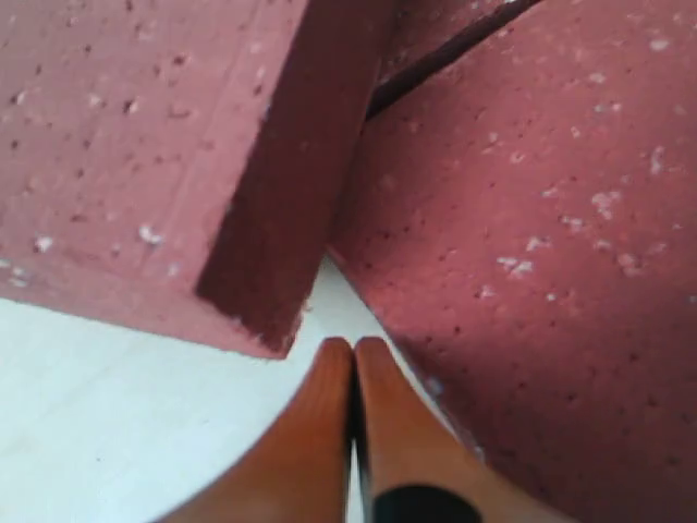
Point to the table, then give the depth in inches. Return JSON. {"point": [98, 425], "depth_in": 7}
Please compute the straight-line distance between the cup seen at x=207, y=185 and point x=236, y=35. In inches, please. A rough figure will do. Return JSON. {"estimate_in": null}
